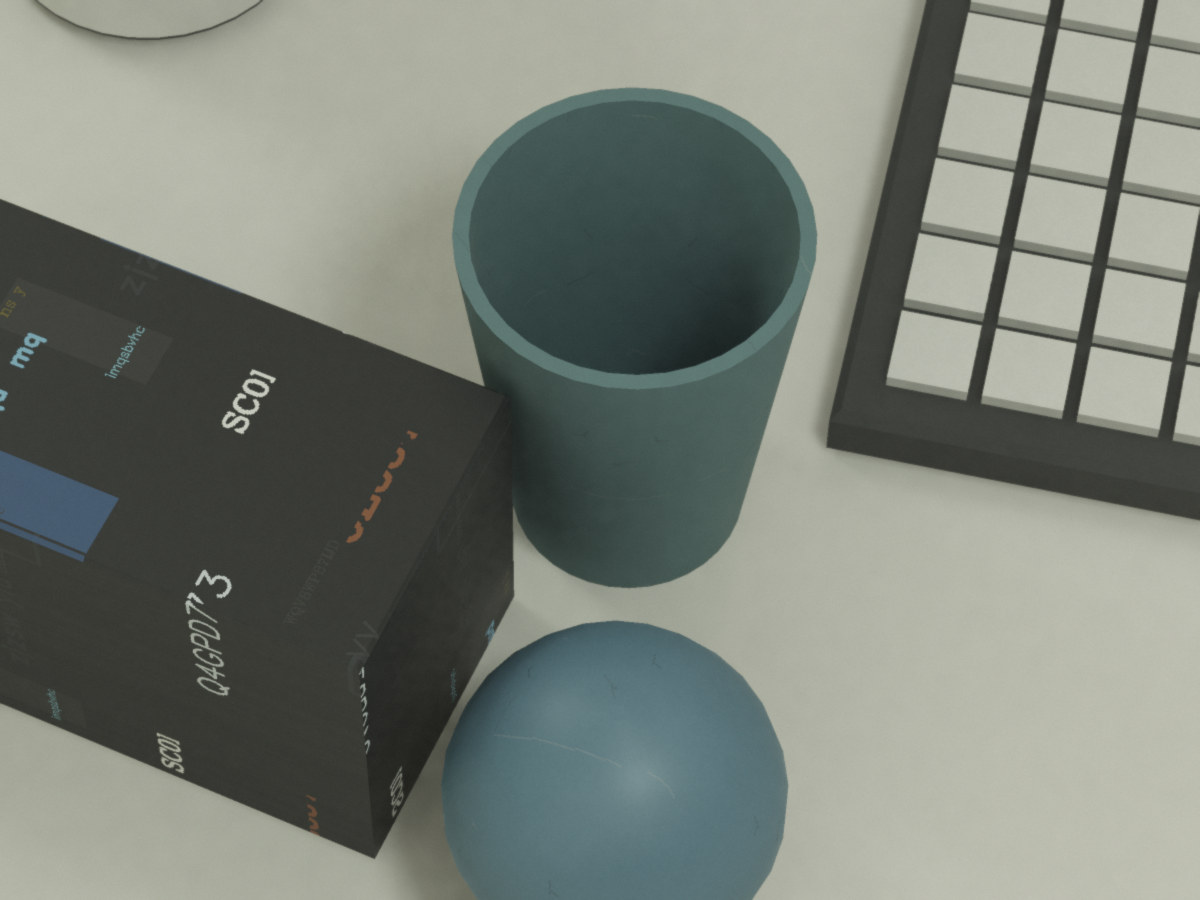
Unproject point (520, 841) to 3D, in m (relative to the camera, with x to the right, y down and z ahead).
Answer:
(-0.014, 0.068, 0.726)

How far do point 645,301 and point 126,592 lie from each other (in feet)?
0.432

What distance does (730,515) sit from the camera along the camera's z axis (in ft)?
2.636

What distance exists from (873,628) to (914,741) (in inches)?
1.01

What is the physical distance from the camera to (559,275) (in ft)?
2.610

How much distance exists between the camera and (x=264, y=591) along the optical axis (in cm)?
72.4

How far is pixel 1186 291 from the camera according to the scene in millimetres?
831

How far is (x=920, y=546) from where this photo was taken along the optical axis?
0.816 m

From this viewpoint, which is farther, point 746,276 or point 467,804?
point 746,276

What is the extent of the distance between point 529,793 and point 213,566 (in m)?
0.068

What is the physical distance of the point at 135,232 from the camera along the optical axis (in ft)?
2.800

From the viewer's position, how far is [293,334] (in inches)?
29.61

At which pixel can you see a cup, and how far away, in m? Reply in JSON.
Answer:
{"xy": [633, 288], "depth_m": 0.805}

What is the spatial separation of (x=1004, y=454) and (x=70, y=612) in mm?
188

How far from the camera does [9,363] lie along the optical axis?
74.8cm

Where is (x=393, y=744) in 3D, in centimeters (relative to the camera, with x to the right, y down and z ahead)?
(-3.8, 5.4, 75.9)

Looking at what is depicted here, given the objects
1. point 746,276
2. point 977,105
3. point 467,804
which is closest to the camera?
point 467,804
